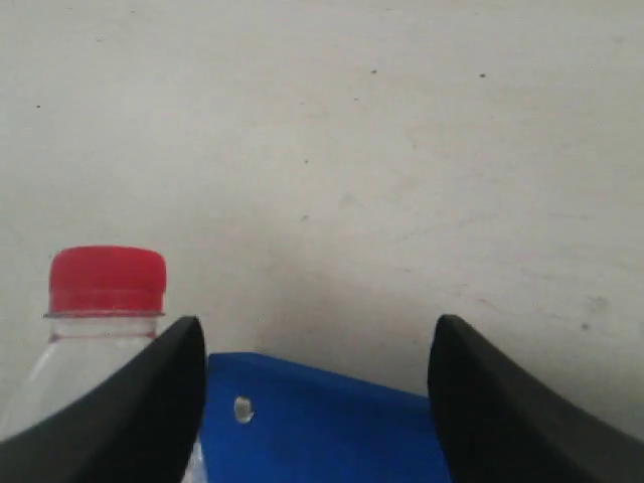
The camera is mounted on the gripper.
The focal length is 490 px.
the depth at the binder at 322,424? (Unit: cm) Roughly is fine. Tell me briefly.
Measured from the camera, the binder at 322,424 is 15 centimeters away.
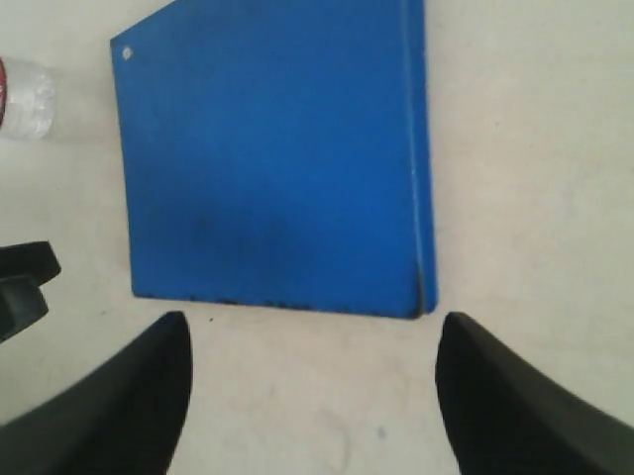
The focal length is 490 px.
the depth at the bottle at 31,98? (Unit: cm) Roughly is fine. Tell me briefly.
Measured from the camera, the bottle at 31,98 is 36 centimeters away.
